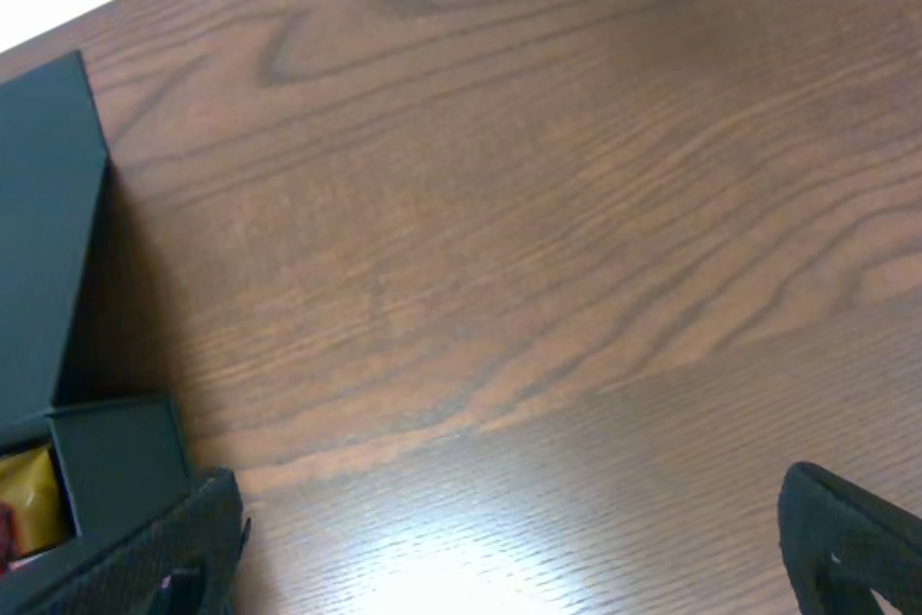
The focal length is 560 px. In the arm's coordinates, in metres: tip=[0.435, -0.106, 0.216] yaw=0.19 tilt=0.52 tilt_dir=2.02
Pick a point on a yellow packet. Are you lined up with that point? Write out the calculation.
Yellow packet: pixel (16, 484)
Spot straight below the gripper: (559, 395)
Offset right in the picture ~ -0.332 m
Offset up in the picture ~ -0.060 m
Picture right, in the arm's axes = (cos(yaw), sin(yaw)) = (cos(0.19), sin(0.19)) = (0.982, 0.189)
Picture up, in the arm's axes = (-sin(yaw), cos(yaw)) = (-0.189, 0.982)
Move = offset right * picture right + offset up * picture up = -0.332 * (0.982, 0.189) + (-0.060) * (-0.189, 0.982) = (-0.315, -0.122) m
New position = tip + move = (0.435, -0.106) + (-0.315, -0.122) = (0.120, -0.228) m
Length of the move = sqrt((-0.315)**2 + (-0.122)**2) = 0.338 m
Lined up (within 0.02 m)? 0.338 >= 0.02, so no
